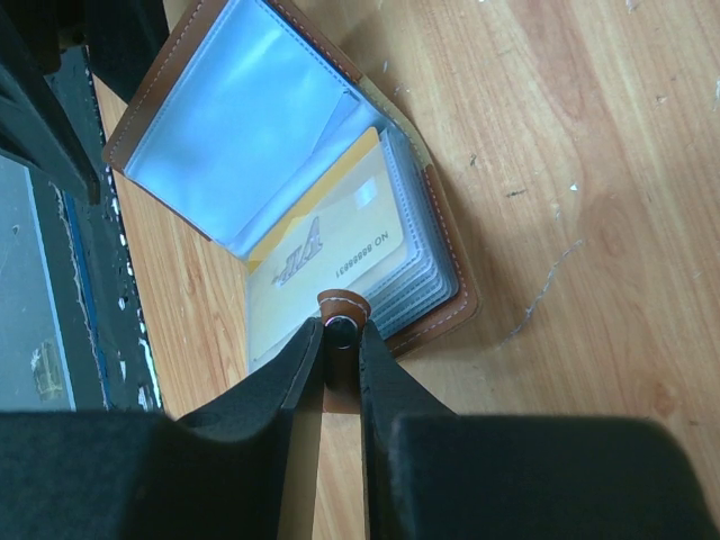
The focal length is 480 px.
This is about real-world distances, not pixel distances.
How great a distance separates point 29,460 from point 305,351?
8.3cm

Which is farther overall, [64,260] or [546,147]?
[64,260]

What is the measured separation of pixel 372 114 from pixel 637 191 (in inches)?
3.33

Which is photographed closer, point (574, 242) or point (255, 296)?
point (574, 242)

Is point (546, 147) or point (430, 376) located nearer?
point (546, 147)

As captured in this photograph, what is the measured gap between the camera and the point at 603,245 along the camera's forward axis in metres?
0.138

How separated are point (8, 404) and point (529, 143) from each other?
1.737 ft

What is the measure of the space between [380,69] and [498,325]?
10.3 cm

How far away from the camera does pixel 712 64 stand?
0.391 feet

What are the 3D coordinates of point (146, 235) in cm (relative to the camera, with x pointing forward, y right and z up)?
(29.0, -12.8, 2.1)

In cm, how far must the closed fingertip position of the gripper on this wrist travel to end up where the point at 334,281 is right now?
1.8

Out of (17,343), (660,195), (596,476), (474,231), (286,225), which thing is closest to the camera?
(596,476)

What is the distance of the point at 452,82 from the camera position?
163 millimetres

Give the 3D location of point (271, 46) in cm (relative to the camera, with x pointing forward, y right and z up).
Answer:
(15.9, -2.9, 7.4)

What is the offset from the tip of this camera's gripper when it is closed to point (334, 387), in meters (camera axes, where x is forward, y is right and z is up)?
(-0.016, -0.001, -0.014)

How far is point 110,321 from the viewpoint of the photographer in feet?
1.073

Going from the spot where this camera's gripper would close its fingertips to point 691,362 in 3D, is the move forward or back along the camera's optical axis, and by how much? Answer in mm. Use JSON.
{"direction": "back", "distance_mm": 22}

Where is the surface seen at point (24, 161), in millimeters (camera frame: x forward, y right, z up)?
(175, -123, 40)

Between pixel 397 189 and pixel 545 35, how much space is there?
63 millimetres

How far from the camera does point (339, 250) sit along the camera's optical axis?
0.532ft

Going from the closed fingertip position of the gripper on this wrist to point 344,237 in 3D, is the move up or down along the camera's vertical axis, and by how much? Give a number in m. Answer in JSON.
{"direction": "up", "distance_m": 0.029}

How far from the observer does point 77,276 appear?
34.5 centimetres

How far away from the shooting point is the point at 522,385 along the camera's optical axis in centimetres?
15.5

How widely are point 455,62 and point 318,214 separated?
70 millimetres

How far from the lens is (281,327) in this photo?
17.1 centimetres

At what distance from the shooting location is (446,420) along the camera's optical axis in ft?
0.110

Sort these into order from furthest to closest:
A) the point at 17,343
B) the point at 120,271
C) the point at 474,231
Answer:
the point at 17,343 > the point at 120,271 > the point at 474,231
